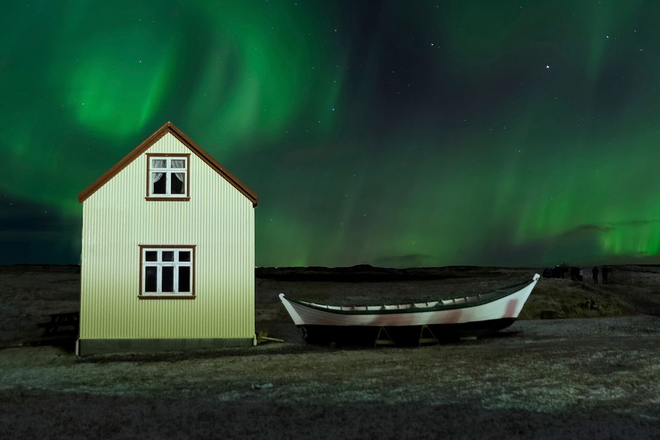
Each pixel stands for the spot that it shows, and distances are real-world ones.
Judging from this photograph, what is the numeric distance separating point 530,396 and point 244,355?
8679 millimetres

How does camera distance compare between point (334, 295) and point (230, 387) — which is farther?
point (334, 295)

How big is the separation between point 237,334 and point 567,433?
1144cm

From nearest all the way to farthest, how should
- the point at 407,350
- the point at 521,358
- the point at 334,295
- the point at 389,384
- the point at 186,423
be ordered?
the point at 186,423 < the point at 389,384 < the point at 521,358 < the point at 407,350 < the point at 334,295

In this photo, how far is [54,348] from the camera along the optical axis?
19.5 m

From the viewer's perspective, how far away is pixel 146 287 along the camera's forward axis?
17.9 metres

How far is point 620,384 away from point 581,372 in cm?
127

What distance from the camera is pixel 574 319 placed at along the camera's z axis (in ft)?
95.1

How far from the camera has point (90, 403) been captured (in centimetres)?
1090

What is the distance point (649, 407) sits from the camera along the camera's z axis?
9945 millimetres

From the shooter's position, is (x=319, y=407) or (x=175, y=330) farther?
(x=175, y=330)

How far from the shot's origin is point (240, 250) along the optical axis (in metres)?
18.1

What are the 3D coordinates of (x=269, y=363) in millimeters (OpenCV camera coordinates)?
(-1617, 3843, 15320)

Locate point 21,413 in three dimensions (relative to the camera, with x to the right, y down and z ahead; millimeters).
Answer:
(-5530, 3472, 10258)

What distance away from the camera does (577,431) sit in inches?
339

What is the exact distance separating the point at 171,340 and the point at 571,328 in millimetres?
16348

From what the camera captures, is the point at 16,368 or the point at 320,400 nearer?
the point at 320,400

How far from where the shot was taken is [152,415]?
9.80 metres

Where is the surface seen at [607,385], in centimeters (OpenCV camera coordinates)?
(572, 341, 1179)

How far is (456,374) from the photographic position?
13.1m

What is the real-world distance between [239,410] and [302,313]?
946 centimetres

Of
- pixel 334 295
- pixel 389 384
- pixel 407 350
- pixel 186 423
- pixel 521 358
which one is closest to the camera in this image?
pixel 186 423

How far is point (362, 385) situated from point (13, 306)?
26300mm
